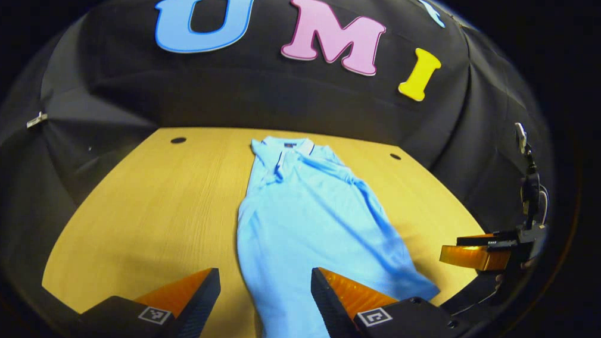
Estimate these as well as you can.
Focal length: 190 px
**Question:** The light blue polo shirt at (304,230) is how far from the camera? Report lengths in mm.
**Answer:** 305 millimeters

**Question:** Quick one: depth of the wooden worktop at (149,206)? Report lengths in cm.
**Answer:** 26.3 centimeters

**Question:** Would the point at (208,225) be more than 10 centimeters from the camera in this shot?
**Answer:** yes

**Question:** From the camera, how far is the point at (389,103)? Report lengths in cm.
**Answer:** 68.4 centimeters

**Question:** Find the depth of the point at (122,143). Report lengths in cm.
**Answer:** 47.0 centimeters

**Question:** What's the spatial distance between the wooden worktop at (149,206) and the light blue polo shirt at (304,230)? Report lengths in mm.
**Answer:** 289 millimeters

